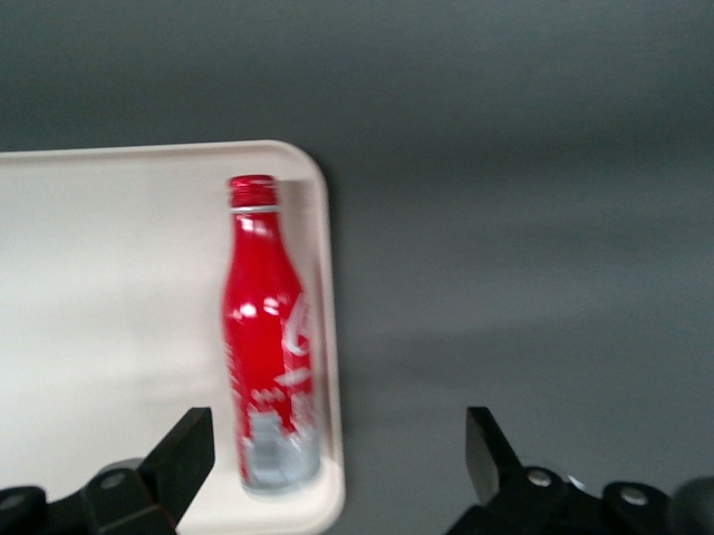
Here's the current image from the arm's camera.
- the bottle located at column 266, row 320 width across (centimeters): 4.9
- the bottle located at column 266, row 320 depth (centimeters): 24.2
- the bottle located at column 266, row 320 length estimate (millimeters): 186
